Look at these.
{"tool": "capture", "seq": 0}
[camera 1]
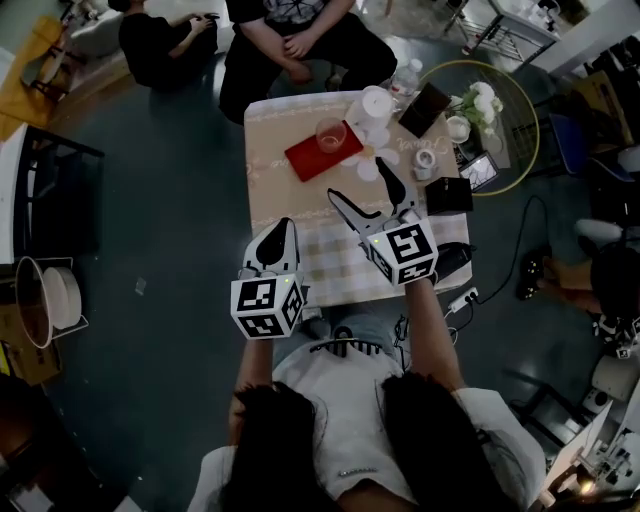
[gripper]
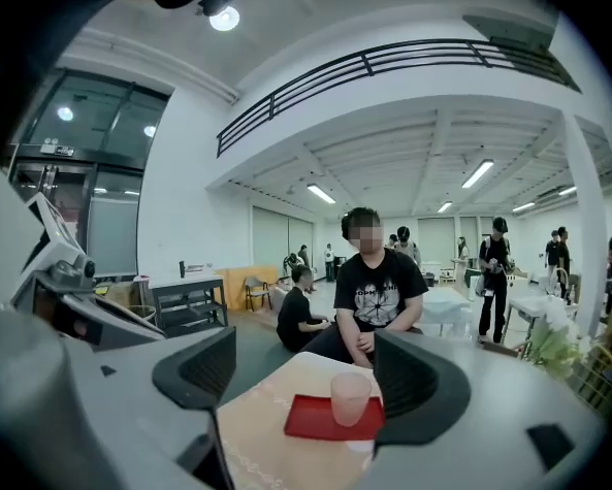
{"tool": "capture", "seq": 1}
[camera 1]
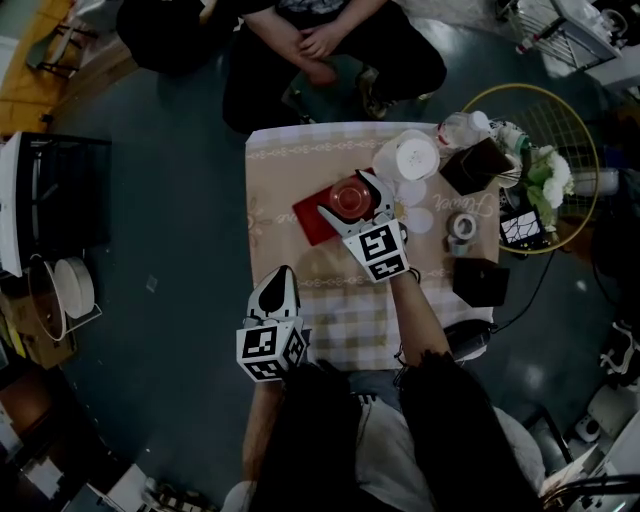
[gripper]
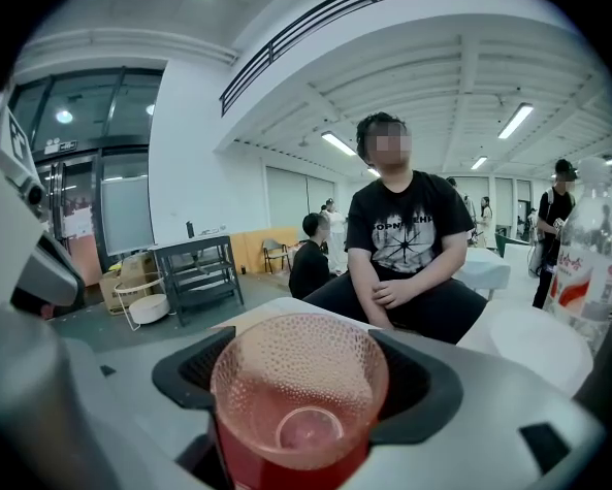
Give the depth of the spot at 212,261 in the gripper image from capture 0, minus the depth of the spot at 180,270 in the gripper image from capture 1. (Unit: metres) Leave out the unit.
1.22
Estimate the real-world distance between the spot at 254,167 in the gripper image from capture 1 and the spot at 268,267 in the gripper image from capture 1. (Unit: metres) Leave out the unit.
2.21
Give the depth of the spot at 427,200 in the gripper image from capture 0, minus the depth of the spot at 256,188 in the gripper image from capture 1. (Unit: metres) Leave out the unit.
0.80
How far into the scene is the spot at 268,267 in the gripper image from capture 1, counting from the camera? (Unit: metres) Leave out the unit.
3.27
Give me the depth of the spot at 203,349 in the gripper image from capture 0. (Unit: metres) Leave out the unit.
0.05
